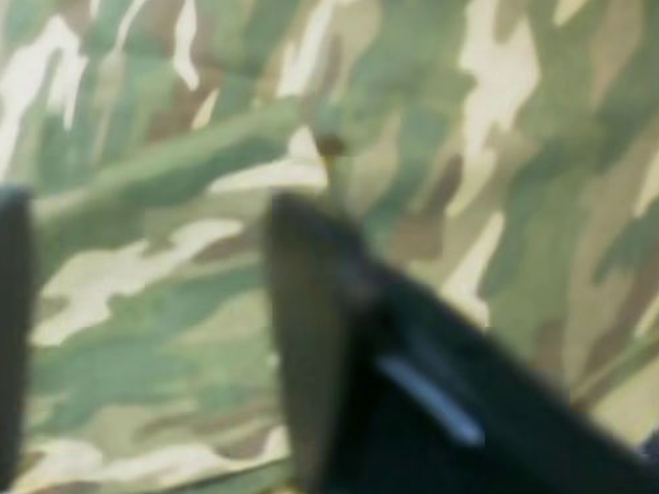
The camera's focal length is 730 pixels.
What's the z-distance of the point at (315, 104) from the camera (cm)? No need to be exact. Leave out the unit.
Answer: 26
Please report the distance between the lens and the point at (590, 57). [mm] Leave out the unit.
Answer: 266
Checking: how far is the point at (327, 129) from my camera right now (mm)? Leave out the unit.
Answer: 262
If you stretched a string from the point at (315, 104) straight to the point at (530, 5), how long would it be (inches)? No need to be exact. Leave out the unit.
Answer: 3
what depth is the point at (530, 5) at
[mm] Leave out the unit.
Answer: 269
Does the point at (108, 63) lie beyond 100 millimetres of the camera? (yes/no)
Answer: Yes
